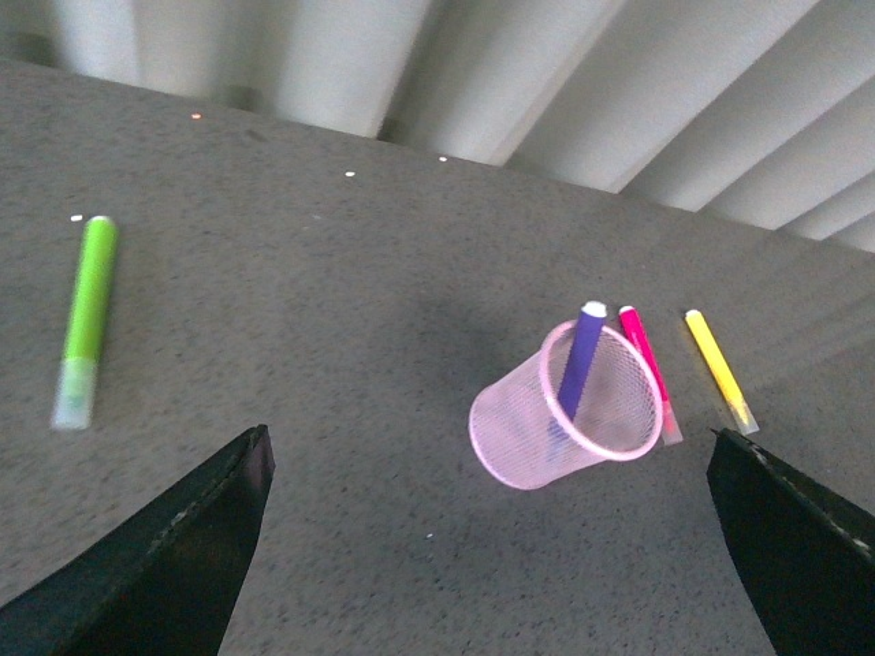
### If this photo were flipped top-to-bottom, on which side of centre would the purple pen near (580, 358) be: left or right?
right

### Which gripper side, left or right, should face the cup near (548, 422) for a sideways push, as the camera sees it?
right

